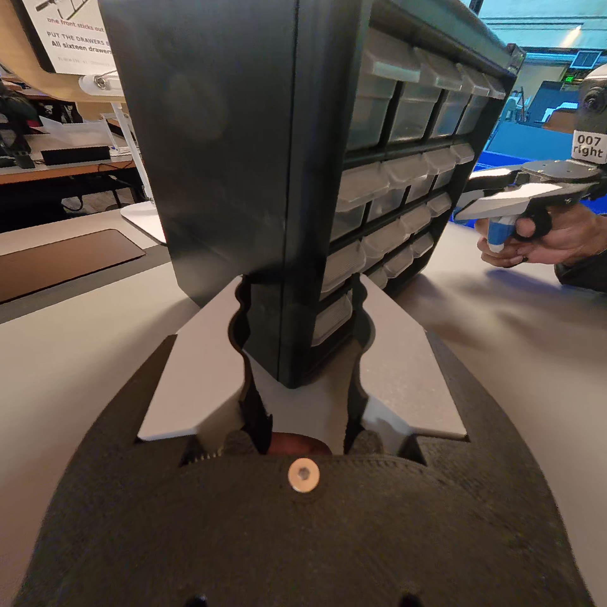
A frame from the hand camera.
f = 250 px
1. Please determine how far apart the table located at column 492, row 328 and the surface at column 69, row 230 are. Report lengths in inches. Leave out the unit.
21.5
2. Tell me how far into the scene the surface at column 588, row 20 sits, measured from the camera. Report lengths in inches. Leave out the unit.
165.9
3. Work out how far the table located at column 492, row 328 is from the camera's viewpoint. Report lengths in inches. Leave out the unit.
10.9
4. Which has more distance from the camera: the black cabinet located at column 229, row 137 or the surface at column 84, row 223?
surface at column 84, row 223
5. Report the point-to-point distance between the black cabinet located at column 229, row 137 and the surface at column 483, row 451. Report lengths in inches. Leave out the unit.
5.5
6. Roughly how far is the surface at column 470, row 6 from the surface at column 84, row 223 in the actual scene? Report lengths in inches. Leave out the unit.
66.4
